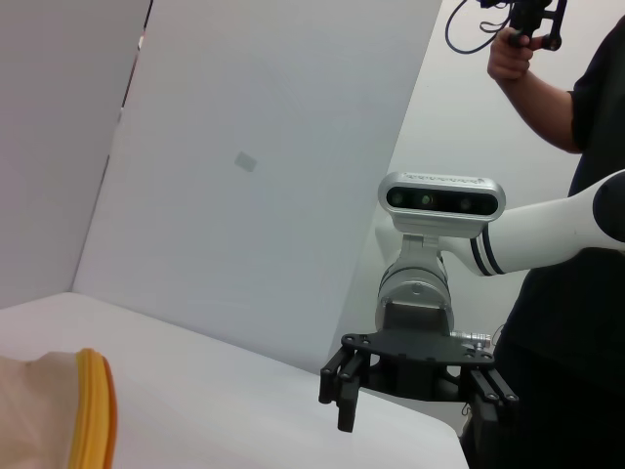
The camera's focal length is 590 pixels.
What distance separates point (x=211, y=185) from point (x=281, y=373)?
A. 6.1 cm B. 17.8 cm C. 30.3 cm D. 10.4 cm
C. 30.3 cm
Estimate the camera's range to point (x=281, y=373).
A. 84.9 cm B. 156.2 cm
A. 84.9 cm
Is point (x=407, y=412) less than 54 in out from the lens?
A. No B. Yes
B. Yes
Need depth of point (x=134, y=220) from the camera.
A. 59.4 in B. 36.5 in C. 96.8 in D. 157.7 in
B. 36.5 in
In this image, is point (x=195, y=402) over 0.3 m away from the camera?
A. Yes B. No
A. Yes
